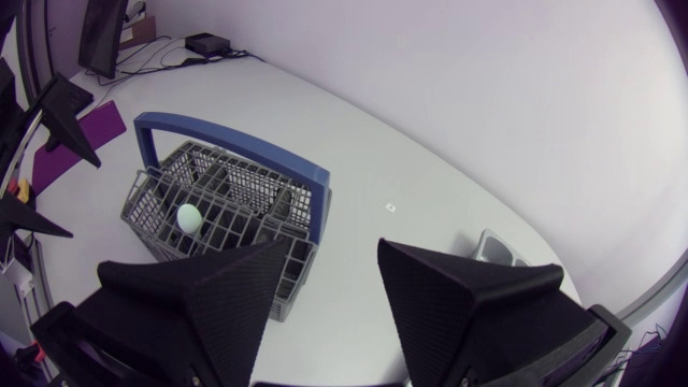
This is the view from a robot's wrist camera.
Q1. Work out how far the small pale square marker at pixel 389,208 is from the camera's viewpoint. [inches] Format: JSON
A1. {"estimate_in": 17.9}

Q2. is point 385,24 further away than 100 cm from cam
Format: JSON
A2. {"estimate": false}

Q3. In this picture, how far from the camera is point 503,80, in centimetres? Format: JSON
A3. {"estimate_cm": 42.3}

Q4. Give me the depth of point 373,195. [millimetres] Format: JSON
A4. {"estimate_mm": 469}

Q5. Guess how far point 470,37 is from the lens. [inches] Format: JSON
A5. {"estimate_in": 16.5}

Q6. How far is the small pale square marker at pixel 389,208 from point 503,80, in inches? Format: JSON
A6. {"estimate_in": 15.6}

